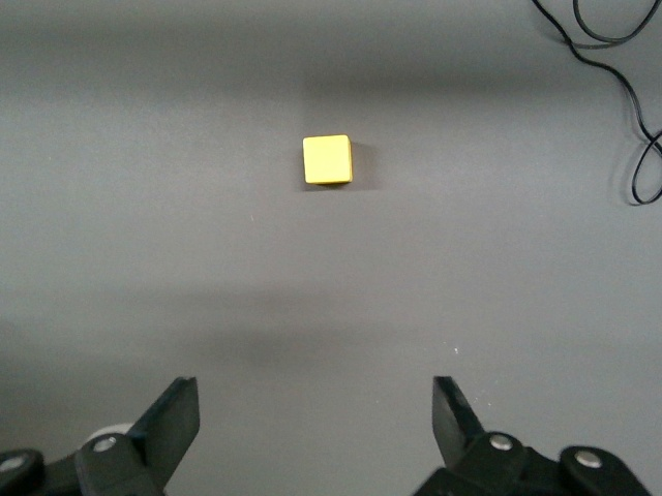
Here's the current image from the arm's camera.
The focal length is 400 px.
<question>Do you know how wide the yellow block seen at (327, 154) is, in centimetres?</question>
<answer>Approximately 5 centimetres</answer>
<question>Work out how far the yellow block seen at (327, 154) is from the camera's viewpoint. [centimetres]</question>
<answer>Approximately 44 centimetres</answer>
